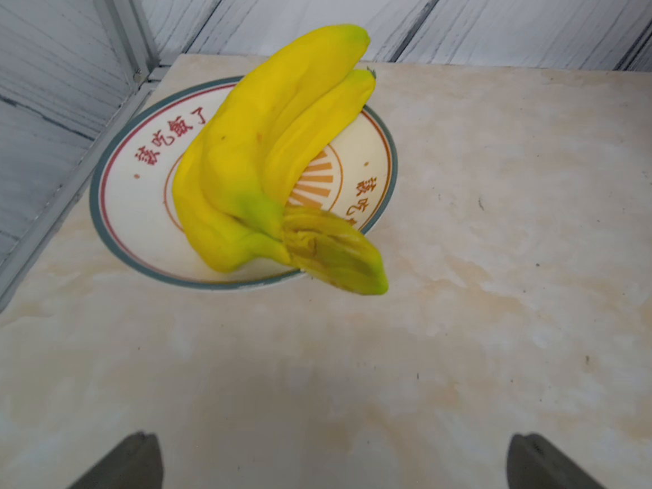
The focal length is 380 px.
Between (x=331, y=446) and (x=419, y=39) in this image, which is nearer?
(x=331, y=446)

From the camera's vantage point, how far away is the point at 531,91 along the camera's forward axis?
337mm

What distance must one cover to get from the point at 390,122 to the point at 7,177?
1.002ft

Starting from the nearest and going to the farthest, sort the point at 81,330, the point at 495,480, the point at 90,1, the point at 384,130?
the point at 495,480
the point at 81,330
the point at 384,130
the point at 90,1

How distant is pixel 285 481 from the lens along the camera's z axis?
6.42 inches

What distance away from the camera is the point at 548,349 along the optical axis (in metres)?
0.198

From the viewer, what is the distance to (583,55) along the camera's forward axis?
0.370m

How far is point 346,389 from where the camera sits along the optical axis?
186 mm

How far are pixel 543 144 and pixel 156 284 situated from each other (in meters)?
0.295

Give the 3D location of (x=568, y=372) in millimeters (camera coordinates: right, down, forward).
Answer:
(121, 59, 192)

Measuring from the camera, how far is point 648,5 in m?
0.335

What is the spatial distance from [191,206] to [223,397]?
3.59 inches

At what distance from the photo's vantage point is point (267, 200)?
17.4cm

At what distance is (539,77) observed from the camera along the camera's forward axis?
0.350 meters

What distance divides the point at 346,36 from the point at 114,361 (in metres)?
0.221

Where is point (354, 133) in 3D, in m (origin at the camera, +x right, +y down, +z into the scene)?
(0.021, -0.076, 0.275)

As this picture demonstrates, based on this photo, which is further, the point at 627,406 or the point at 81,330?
the point at 81,330

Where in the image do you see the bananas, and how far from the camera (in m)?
(266, 154), 0.211 m
